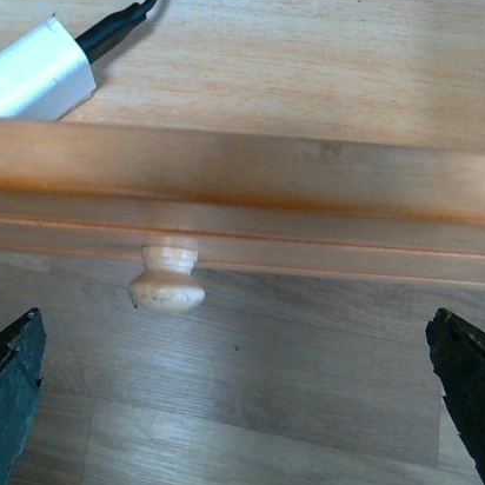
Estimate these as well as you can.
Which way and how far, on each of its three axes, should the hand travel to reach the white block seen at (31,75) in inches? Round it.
left 3 inches, up 1 inch, forward 4 inches
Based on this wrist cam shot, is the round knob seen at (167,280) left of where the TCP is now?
yes
